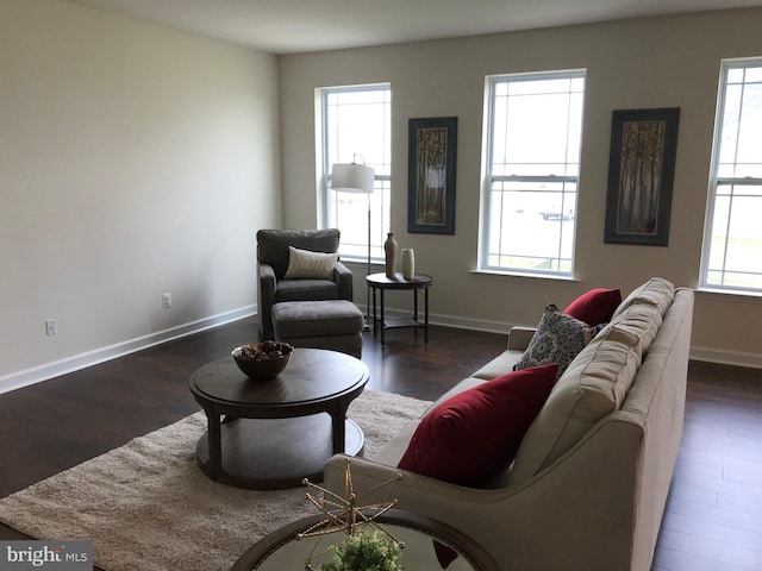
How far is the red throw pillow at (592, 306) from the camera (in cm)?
294.1
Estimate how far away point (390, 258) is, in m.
5.117
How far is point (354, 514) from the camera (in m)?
1.341
